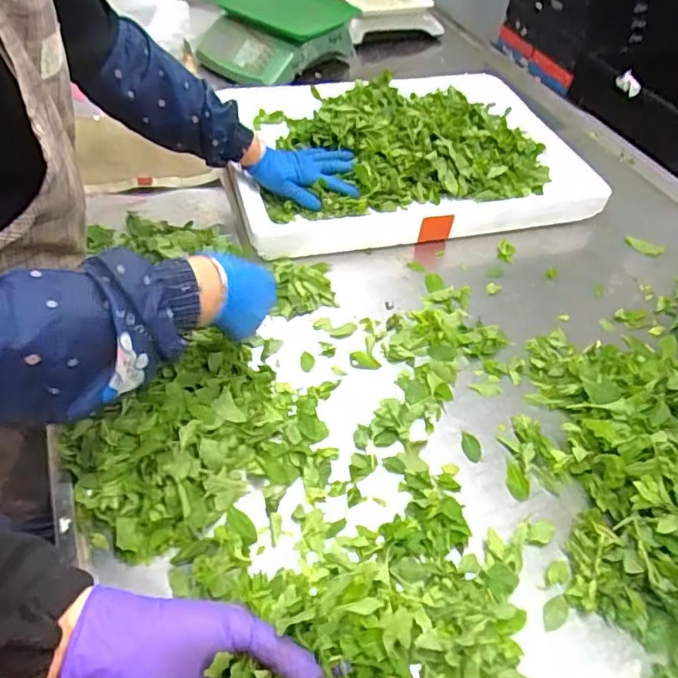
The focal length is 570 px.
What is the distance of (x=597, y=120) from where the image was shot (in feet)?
5.70

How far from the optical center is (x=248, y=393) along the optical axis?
25.83 inches

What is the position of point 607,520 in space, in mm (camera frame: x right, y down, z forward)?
(280, 190, 594)

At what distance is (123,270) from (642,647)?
1.874 ft

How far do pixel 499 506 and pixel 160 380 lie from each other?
1.288 feet

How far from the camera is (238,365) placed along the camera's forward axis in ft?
2.26

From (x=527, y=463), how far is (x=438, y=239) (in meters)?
0.40

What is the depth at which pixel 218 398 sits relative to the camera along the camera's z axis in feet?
2.06

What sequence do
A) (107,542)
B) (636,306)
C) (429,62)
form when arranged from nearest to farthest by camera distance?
(107,542) < (636,306) < (429,62)

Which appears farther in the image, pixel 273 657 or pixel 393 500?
pixel 393 500

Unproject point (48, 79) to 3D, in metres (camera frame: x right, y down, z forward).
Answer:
(-0.280, -0.250, 0.550)

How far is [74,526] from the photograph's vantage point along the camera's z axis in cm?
54.6

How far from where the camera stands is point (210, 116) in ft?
2.63

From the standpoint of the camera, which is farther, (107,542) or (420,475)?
(420,475)

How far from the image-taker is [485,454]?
649 millimetres

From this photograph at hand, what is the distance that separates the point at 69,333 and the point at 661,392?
1.986 feet

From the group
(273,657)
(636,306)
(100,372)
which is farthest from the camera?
(636,306)

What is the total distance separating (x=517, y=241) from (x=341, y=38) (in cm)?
71.9

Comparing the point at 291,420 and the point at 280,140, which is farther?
the point at 280,140

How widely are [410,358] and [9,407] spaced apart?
461 mm

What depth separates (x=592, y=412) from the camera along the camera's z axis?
2.199 ft

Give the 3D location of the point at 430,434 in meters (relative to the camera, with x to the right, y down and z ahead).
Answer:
(0.107, 0.111, 0.664)

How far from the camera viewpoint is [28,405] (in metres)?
0.44
